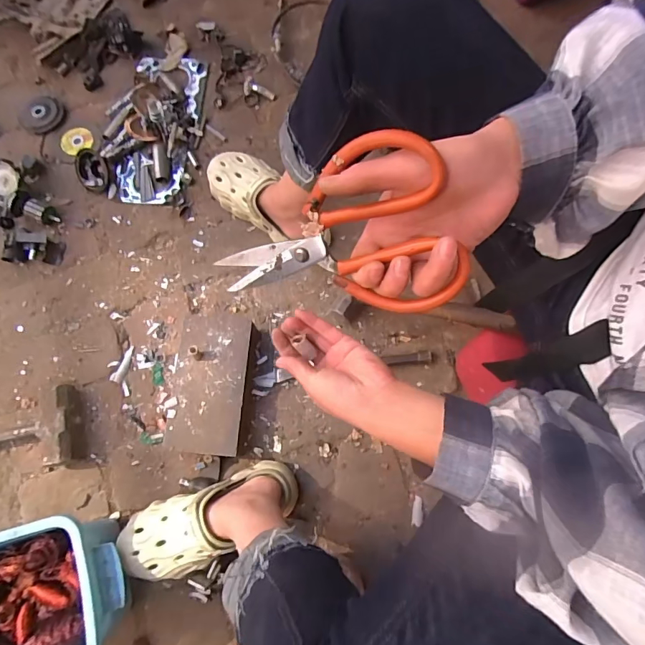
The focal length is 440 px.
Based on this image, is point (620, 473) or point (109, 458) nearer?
point (620, 473)

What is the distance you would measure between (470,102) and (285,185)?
339mm

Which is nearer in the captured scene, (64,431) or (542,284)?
(542,284)

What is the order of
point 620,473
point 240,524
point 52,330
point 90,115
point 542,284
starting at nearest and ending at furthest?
point 620,473 → point 542,284 → point 240,524 → point 52,330 → point 90,115

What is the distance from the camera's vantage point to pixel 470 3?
1.256 feet

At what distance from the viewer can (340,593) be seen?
403mm

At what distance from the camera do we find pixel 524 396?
356mm

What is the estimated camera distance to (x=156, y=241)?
32.30 inches

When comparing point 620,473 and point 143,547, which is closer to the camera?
point 620,473

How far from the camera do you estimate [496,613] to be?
30.9cm

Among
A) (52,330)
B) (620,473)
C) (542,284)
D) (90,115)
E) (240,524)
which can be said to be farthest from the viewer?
(90,115)

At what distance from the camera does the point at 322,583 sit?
0.421 m

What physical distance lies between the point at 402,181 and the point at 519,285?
0.856ft

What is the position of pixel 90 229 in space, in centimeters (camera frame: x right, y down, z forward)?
(-42.8, -17.1, 81.7)

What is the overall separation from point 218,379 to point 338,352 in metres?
0.327

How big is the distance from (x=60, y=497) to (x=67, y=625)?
0.652 feet

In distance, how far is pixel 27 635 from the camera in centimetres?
58.5

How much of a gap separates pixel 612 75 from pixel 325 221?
0.669 feet

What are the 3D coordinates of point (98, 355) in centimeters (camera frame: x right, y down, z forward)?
(-38.9, 5.8, 76.9)

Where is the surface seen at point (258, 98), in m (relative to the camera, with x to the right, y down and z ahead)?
(-0.126, -0.441, 0.871)

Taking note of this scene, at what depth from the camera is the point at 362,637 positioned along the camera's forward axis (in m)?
0.309

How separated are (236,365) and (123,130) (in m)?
0.507

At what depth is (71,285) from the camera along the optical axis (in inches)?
31.43
